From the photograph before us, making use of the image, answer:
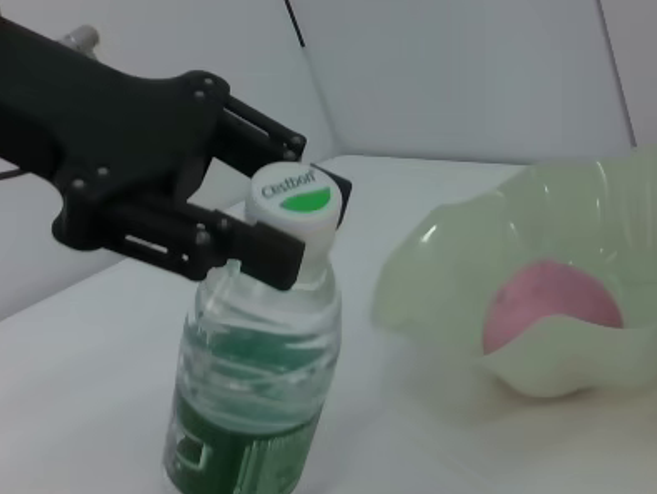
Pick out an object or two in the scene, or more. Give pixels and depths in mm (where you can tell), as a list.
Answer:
- peach (552,306)
- fruit plate (442,271): 548 mm
- bottle (254,411): 378 mm

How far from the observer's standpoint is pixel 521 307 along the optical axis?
457mm

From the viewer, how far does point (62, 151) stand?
332 millimetres

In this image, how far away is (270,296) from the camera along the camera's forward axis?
0.363 meters

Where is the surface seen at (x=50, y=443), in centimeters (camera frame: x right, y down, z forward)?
(-16.3, 11.6, 62.0)

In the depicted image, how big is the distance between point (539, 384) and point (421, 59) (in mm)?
464

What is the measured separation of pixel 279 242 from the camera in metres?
0.338

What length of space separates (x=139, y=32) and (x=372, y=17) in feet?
0.712

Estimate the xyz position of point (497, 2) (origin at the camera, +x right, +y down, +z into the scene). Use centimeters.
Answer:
(12.5, -18.2, 73.8)

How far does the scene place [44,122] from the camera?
1.092 ft

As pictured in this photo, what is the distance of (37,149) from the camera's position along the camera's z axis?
1.104 feet

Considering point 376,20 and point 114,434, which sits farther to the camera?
point 376,20

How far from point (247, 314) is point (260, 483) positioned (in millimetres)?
75

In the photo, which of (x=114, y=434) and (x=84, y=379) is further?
(x=84, y=379)

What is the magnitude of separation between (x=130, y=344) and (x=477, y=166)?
1.045ft

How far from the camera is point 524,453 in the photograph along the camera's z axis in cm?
43.1

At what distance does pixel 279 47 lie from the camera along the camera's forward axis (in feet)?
3.269

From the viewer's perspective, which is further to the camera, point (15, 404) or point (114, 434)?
point (15, 404)
